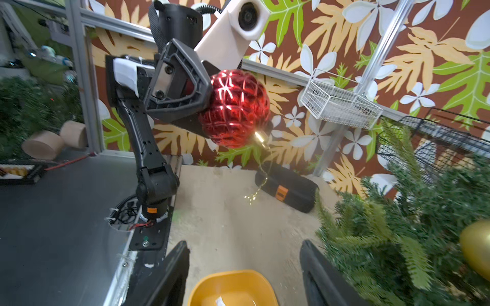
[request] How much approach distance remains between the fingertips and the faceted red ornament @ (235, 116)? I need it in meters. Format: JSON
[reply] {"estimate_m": 0.047}
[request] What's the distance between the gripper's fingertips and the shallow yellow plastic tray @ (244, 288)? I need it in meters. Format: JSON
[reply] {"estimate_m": 0.362}
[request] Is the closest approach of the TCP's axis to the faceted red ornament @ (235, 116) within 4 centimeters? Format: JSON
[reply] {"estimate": false}
